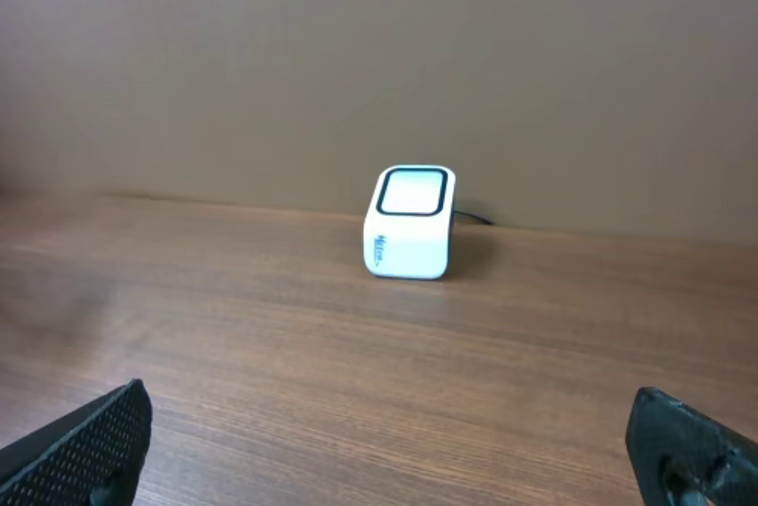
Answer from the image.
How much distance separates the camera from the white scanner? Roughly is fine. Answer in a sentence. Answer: I'd estimate 52 cm.
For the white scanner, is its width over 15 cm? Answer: no
